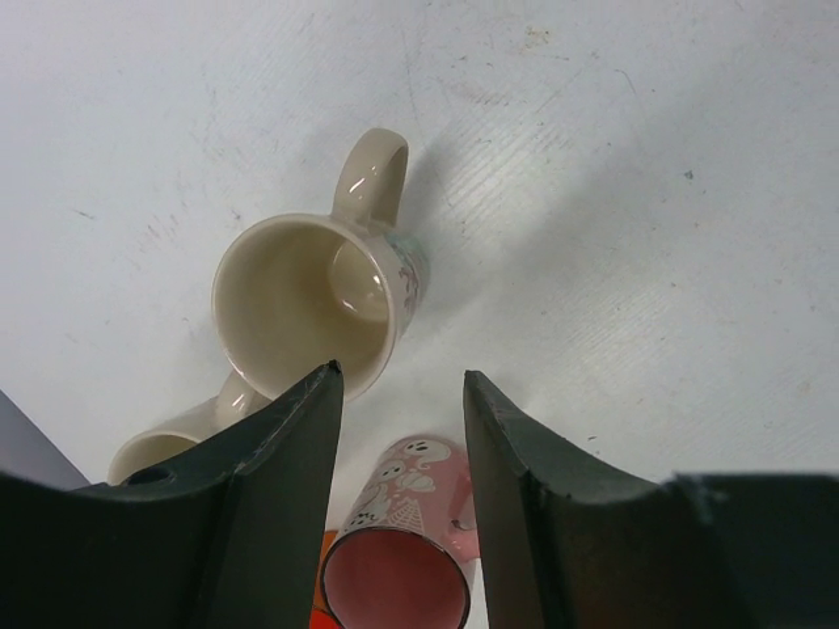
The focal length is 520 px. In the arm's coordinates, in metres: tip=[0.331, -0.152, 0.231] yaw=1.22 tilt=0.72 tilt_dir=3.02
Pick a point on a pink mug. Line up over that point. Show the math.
Pink mug: at (403, 553)
Where the gripper would land: (475, 287)
Gap right in the image ~ -0.044 m
Gap up in the image ~ -0.193 m
Image right, in the arm's axes = (cos(yaw), sin(yaw)) = (cos(1.22), sin(1.22)) = (0.344, 0.939)
Image up, in the arm's axes = (-sin(yaw), cos(yaw)) = (-0.939, 0.344)
Move = gap right * image right + gap up * image up = -0.044 * (0.344, 0.939) + (-0.193) * (-0.939, 0.344) = (0.166, -0.108) m
New position = tip + move = (0.331, -0.152) + (0.166, -0.108) = (0.497, -0.260) m
Length of the move = sqrt(0.166**2 + (-0.108)**2) = 0.198 m
Lined up already (within 0.02 m)? 0.198 >= 0.02, so no
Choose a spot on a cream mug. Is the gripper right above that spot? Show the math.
Cream mug: at (312, 288)
Where the gripper would land: (475, 287)
Gap right in the image ~ -0.101 m
Gap up in the image ~ 0.002 m
Image right, in the arm's axes = (cos(yaw), sin(yaw)) = (cos(1.22), sin(1.22)) = (0.344, 0.939)
Image up, in the arm's axes = (-sin(yaw), cos(yaw)) = (-0.939, 0.344)
Move = gap right * image right + gap up * image up = -0.101 * (0.344, 0.939) + 0.002 * (-0.939, 0.344) = (-0.037, -0.094) m
New position = tip + move = (0.331, -0.152) + (-0.037, -0.094) = (0.294, -0.246) m
Length of the move = sqrt((-0.037)**2 + (-0.094)**2) = 0.101 m
Lined up (within 0.02 m)? 0.101 >= 0.02, so no
